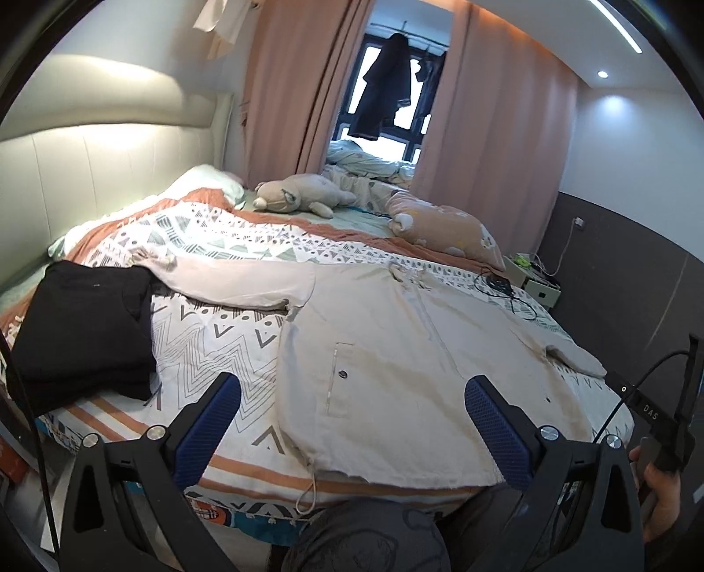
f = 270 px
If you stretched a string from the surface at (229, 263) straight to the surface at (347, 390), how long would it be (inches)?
I'd say 18.3 inches.
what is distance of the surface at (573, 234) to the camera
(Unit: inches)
Its depth is about 57.7 inches.
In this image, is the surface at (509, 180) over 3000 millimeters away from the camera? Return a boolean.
false
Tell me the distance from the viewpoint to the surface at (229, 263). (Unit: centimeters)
64.4 centimeters, roughly.
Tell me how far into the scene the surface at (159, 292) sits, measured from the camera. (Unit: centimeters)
Around 45.4 centimeters.
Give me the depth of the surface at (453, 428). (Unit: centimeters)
Depth: 33.9 centimeters.
